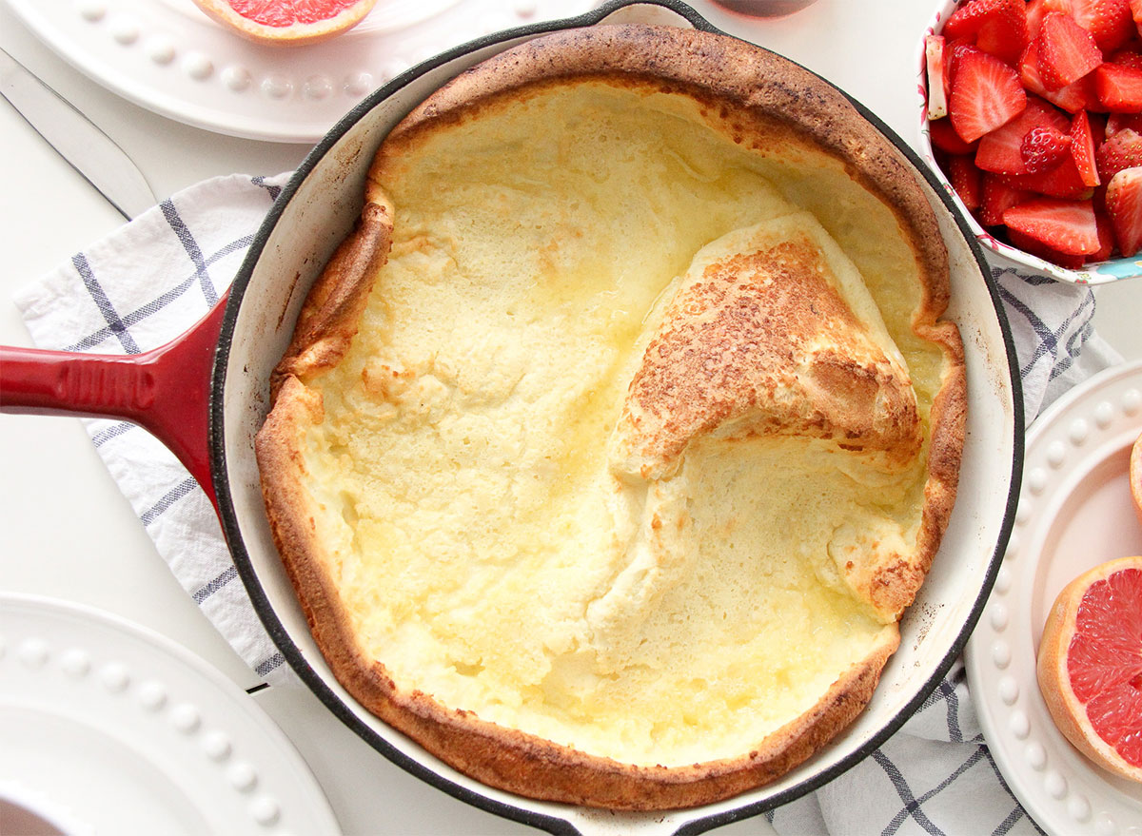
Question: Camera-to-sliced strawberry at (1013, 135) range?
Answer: 47.2 cm

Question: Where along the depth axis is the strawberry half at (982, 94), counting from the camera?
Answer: 47.0 cm

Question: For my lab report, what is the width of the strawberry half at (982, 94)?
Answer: 2.5 cm

